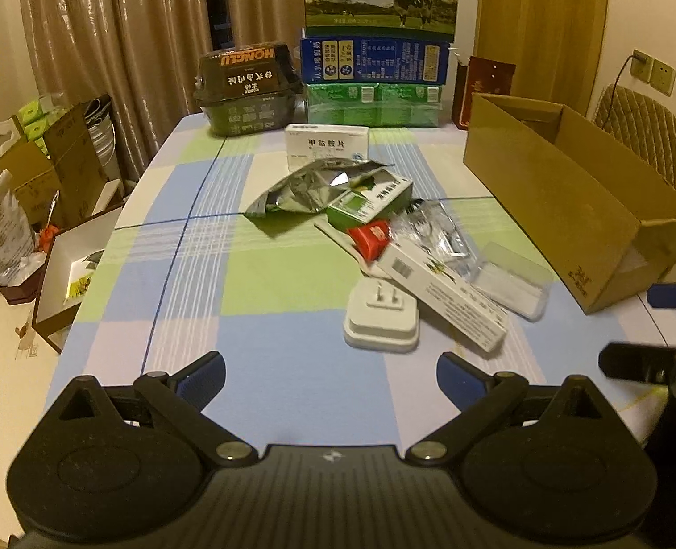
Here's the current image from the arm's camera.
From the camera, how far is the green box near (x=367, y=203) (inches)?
That's 14.9 inches.
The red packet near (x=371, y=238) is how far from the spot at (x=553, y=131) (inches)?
Estimated: 18.6 inches.
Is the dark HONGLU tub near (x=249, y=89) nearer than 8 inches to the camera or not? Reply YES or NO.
NO
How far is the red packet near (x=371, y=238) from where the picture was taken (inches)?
13.5 inches, roughly.
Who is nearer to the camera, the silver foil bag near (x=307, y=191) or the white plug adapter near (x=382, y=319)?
The white plug adapter is nearer the lens.
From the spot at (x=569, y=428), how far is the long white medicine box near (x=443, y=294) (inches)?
Approximately 8.4 inches.
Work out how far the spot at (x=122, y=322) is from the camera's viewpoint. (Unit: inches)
Roughly 11.6 inches from the viewpoint.
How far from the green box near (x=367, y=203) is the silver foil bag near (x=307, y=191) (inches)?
Straight line: 2.8 inches.
